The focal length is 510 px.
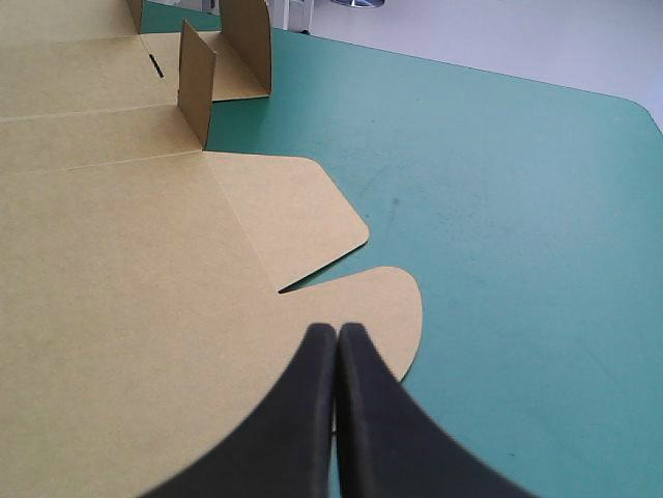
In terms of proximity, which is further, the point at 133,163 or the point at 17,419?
the point at 133,163

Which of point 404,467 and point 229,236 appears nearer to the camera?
point 404,467

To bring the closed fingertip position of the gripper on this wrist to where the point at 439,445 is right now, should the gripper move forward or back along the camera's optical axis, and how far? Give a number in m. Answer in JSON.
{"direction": "back", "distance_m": 0.050}

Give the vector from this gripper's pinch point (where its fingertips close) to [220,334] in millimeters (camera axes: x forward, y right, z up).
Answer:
(195, -70, -36)

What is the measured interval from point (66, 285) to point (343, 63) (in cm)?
46.6

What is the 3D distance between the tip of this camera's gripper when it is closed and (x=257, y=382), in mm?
188

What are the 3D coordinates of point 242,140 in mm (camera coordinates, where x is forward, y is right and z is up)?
(498, -85, 82)

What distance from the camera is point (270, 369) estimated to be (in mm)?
303

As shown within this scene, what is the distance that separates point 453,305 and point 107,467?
0.24 meters

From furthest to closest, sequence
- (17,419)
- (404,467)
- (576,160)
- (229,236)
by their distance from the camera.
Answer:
1. (576,160)
2. (229,236)
3. (17,419)
4. (404,467)

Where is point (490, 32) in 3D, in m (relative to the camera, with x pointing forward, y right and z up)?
(0.923, 0.287, 0.344)

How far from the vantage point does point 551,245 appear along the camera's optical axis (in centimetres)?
43.8

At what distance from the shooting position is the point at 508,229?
44.6 cm

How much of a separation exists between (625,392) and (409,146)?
11.70 inches

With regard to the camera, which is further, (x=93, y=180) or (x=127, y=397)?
(x=93, y=180)

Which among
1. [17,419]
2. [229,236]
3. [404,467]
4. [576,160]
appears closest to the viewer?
[404,467]

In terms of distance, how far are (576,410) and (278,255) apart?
219 mm

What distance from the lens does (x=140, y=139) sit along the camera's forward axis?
18.54 inches

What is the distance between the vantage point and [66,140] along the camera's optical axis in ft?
1.49

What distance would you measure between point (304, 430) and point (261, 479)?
0.01 metres

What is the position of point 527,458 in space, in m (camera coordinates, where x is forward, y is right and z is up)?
(0.286, 0.109, -0.129)

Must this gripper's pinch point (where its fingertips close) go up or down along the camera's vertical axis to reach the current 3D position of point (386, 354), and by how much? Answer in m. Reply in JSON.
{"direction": "down", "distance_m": 0.050}

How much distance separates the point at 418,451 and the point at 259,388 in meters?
0.24

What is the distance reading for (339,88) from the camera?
61.7 centimetres

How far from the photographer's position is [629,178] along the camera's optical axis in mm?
542

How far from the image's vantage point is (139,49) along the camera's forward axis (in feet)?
2.02

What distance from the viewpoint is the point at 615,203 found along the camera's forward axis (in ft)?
1.64
